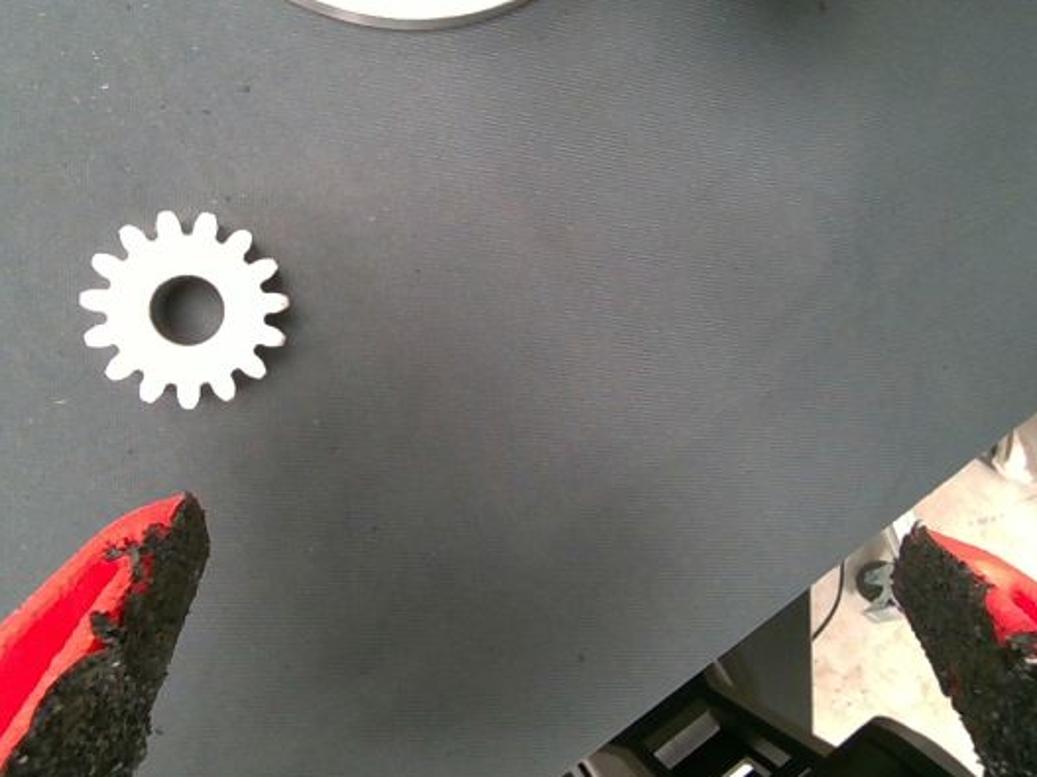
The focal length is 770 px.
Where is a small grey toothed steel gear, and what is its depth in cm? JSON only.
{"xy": [180, 254], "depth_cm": 16.0}
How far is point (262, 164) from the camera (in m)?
0.185
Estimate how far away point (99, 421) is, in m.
0.178
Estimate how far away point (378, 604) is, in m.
0.199
